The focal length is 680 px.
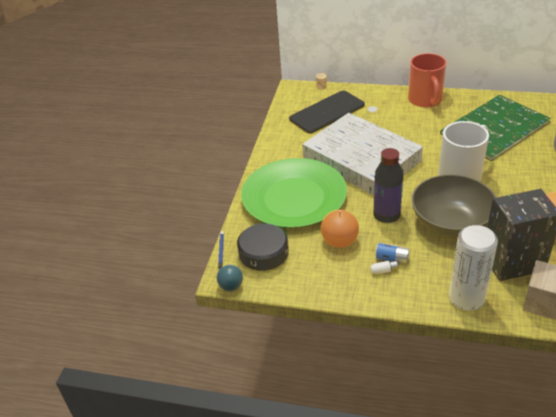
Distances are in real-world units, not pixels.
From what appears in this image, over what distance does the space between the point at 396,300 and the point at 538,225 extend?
23.5cm

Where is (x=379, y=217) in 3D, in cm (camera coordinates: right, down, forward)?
(17.5, 1.5, 117.6)

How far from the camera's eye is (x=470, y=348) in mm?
1785

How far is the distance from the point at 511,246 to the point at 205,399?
1.838 ft

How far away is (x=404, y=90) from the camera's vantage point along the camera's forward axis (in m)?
1.486

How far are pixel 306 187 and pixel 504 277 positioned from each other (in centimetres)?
38.9

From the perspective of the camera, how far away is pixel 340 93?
1479mm

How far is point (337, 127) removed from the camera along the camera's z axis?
134.1 centimetres

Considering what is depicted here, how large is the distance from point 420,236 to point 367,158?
19.3cm

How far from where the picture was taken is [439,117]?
1.401 m

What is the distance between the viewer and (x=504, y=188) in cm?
122.4

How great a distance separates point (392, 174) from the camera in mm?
1112

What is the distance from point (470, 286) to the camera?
98.2 centimetres

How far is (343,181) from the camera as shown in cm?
123.8

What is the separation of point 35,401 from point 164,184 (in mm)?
900

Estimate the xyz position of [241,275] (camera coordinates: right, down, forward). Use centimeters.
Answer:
(-5.8, 10.6, 106.7)

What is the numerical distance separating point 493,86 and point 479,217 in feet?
1.561

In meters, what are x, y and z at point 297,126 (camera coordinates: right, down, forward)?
(0.041, -0.171, 1.409)
